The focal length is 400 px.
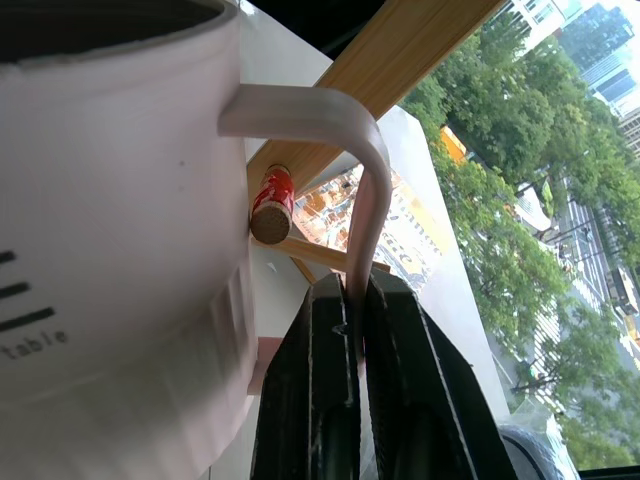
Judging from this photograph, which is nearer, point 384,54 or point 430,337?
point 430,337

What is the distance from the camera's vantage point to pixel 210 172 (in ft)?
0.23

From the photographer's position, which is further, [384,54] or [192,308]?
[384,54]

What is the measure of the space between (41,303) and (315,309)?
1.76 inches

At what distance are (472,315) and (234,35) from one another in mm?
513

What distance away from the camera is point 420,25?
0.513ft

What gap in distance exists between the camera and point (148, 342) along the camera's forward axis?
71 millimetres

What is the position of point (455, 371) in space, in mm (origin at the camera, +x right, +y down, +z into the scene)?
(23, 22, 64)

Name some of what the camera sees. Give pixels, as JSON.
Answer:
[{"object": "red-tipped peg", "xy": [270, 205]}]

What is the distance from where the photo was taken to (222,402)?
0.10 metres

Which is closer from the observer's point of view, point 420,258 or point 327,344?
point 327,344

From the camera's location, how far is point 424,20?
0.508 ft

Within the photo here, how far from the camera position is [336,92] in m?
0.07

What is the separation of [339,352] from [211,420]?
49 mm

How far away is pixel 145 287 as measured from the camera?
2.59 inches

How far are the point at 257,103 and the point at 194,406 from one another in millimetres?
66

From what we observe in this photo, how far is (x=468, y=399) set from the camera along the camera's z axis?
61 mm

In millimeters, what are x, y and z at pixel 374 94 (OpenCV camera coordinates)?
(28, -67, 182)
